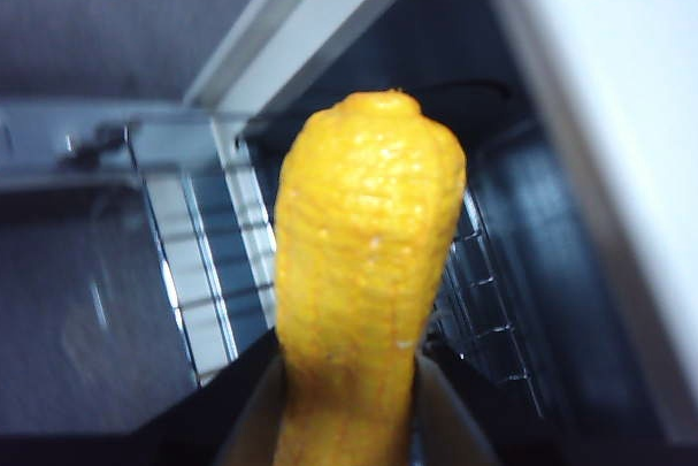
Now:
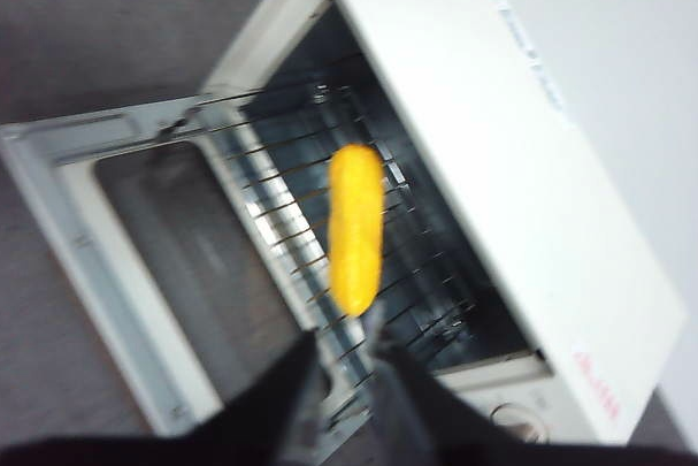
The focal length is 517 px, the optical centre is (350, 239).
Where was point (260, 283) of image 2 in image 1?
hidden
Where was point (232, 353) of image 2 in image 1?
out of view
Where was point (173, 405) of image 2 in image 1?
out of view
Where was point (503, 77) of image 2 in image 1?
out of view
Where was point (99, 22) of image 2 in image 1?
out of view
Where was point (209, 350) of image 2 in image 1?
out of view
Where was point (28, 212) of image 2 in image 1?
out of view
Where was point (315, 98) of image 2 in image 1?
hidden
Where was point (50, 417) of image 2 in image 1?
out of view
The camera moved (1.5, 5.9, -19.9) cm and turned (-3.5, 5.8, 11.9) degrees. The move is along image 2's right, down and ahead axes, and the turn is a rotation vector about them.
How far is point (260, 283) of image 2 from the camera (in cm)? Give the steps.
In image 1: hidden, so can't triangulate
Depth: about 43.1 cm
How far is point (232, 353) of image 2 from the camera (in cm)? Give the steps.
In image 1: out of view, so can't triangulate
Depth: about 39.6 cm
